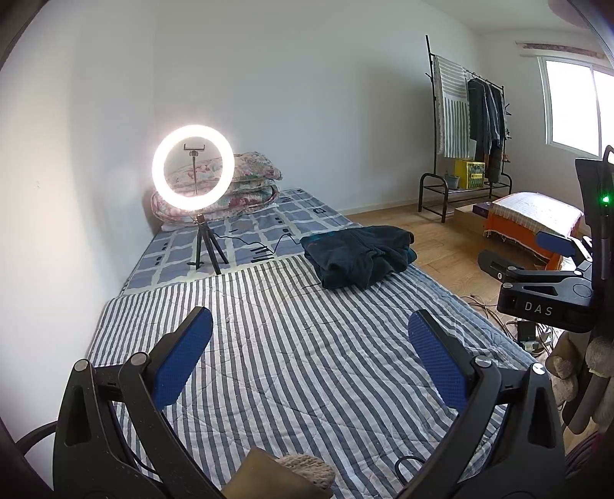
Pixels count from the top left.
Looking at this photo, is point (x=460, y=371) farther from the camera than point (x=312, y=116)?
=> no
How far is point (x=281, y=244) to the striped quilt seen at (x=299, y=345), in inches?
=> 20.6 inches
